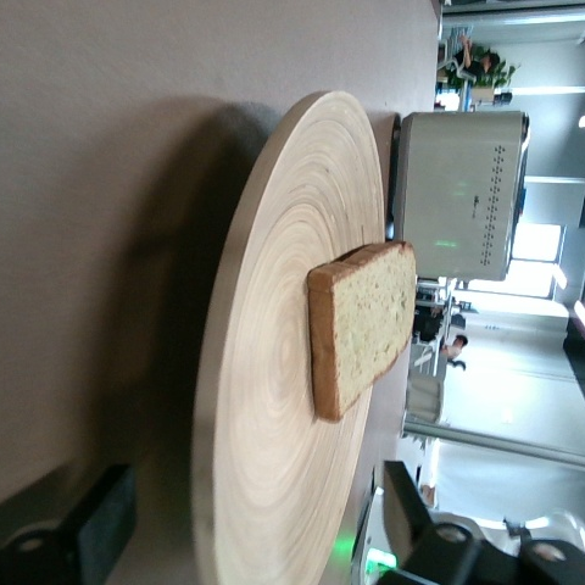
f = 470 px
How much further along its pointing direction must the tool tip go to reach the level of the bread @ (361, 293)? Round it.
Approximately 6 in.
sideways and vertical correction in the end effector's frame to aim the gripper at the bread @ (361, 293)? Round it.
2 in to the right, then 2 in up.
